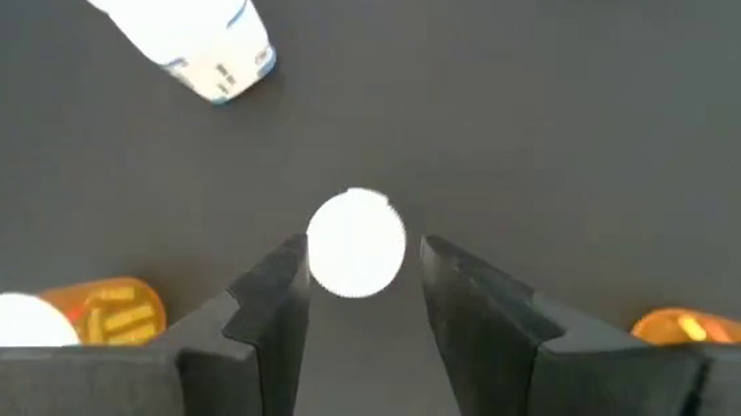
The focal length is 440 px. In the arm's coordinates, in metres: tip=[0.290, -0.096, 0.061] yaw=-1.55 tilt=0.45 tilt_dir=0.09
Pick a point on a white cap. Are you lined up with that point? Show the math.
White cap: at (4, 320)
Going straight down, the gripper lands at: (361, 252)
Gap right in the picture ≈ -0.105 m
Gap up in the picture ≈ -0.020 m
Picture right, in the arm's axes = (cos(yaw), sin(yaw)) = (cos(-1.55), sin(-1.55)) = (0.021, -1.000)
Picture up, in the arm's axes = (-sin(yaw), cos(yaw)) = (1.000, 0.021)
Move = gap right * picture right + gap up * picture up = -0.105 * (0.021, -1.000) + (-0.020) * (1.000, 0.021) = (-0.022, 0.105) m
Target = tip + move = (0.290, -0.096) + (-0.022, 0.105) = (0.268, 0.009) m
Distance to move = sqrt((-0.022)^2 + 0.105^2) = 0.107 m
Lined up (within 0.02 m)? 0.107 >= 0.02, so no
